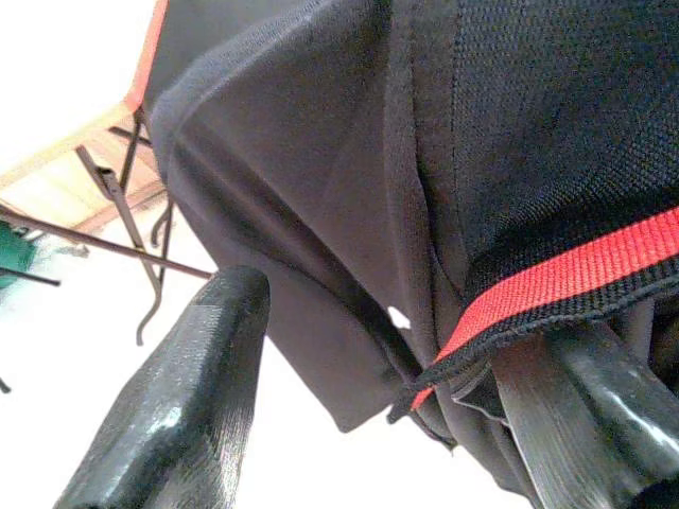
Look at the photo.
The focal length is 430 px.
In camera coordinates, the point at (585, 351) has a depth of 6.4 cm.
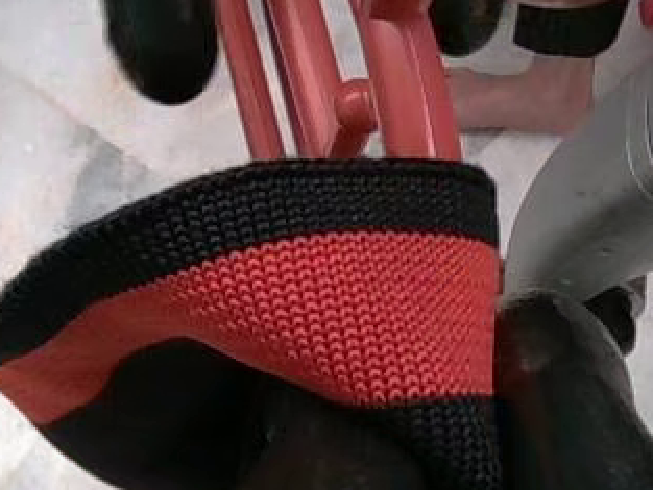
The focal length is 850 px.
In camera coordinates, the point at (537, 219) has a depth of 45.3 cm.
